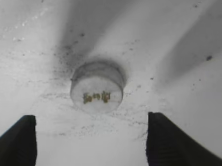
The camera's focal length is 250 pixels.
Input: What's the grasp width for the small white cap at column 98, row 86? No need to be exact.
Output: 3 centimetres
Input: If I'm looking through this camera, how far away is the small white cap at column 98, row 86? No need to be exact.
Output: 13 centimetres
